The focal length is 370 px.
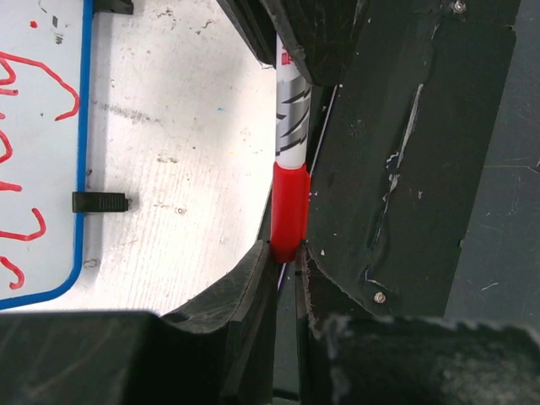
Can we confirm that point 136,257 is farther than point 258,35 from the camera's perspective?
Yes

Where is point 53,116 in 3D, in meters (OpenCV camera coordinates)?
(-0.130, -0.051, 0.229)

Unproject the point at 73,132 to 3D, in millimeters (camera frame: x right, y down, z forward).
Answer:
(-123, -44, 239)

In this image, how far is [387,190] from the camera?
28.0cm

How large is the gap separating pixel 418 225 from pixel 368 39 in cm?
15.2

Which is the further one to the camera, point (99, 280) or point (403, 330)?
point (99, 280)

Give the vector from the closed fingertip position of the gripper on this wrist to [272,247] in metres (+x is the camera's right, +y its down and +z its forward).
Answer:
(-0.005, -0.003, -0.018)

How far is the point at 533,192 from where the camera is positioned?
0.939ft

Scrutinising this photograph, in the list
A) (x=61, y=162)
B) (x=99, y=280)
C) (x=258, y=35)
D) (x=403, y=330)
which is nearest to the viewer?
(x=403, y=330)

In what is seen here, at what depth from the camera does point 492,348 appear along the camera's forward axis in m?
0.03

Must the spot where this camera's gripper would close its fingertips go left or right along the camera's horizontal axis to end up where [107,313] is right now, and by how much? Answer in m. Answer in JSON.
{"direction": "left", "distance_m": 0.021}

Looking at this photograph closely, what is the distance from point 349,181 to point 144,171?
15.2 cm

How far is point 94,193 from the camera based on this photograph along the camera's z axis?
0.772ft

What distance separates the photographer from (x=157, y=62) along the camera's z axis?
27.1 centimetres

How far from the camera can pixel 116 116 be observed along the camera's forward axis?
26.9 cm

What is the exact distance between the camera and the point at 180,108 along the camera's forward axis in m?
0.27

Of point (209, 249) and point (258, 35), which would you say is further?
point (209, 249)

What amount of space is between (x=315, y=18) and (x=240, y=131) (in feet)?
0.64

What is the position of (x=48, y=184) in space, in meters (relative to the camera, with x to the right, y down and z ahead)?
(-0.132, -0.011, 0.228)

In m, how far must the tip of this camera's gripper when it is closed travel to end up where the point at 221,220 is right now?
0.13

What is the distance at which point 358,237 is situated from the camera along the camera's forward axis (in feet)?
0.91

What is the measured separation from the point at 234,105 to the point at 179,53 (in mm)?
54

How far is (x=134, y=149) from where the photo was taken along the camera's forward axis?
0.884 feet

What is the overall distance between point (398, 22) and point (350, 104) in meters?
0.08

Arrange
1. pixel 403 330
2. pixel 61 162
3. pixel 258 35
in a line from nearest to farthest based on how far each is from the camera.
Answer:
pixel 403 330, pixel 258 35, pixel 61 162

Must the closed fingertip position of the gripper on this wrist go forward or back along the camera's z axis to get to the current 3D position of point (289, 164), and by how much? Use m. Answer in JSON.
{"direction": "back", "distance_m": 0.032}

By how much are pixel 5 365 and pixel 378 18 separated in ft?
1.03
